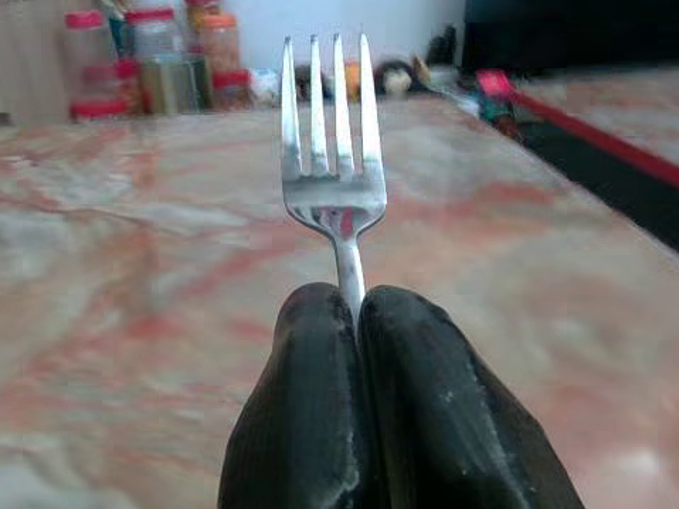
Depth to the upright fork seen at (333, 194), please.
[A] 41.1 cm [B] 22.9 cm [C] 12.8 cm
C
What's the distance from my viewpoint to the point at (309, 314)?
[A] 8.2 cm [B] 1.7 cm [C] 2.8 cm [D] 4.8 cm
A
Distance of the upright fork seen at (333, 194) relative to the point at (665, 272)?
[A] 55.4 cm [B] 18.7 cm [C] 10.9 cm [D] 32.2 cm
D
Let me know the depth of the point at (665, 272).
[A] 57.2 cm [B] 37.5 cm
B
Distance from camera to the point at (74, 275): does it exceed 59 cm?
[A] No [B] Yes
A
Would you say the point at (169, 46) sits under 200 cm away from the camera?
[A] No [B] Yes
B
